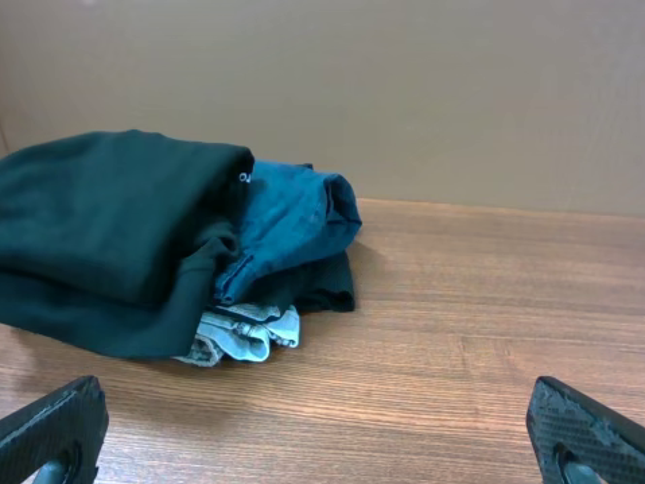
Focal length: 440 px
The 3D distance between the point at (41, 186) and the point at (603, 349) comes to 0.460 m.
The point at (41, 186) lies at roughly 0.315 m from the camera.
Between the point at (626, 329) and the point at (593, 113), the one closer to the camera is the point at (626, 329).
